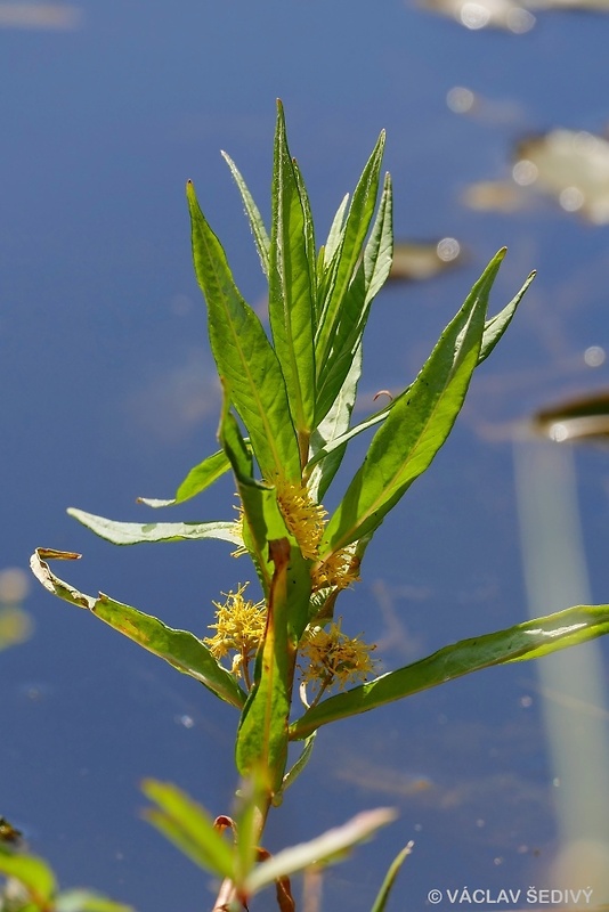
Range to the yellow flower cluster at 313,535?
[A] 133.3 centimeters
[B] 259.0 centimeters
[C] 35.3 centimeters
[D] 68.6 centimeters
[C] 35.3 centimeters
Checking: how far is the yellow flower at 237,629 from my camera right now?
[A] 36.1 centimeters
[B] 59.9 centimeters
[A] 36.1 centimeters
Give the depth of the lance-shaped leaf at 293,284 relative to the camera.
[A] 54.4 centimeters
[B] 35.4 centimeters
[B] 35.4 centimeters
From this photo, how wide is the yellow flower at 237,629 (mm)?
12 millimeters
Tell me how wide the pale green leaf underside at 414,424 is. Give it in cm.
1.3 centimeters
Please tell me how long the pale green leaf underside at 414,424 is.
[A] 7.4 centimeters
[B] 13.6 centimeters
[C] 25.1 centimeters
[A] 7.4 centimeters
